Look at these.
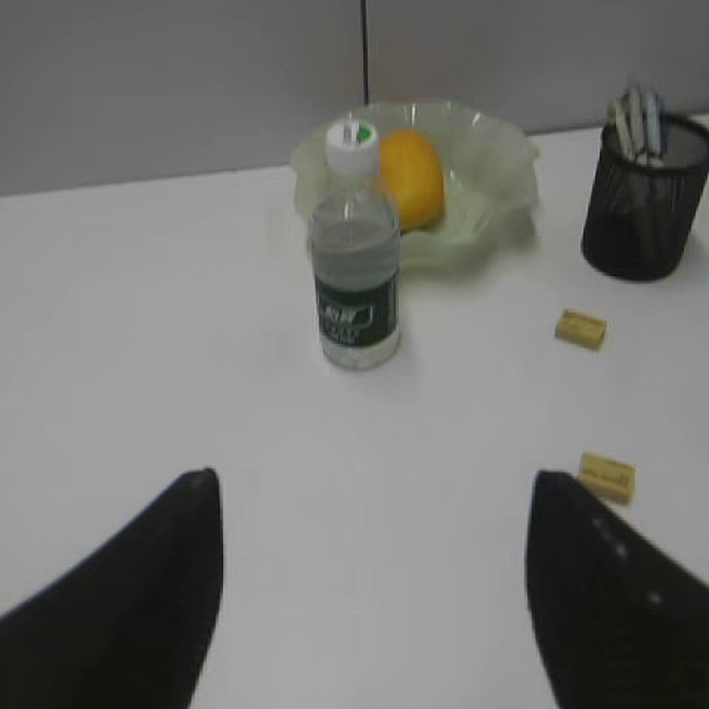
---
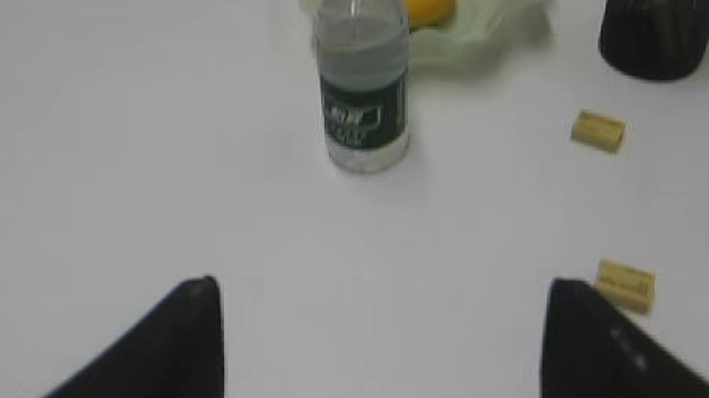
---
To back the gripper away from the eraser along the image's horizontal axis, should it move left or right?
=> Left
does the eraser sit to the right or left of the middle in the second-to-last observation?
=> Right
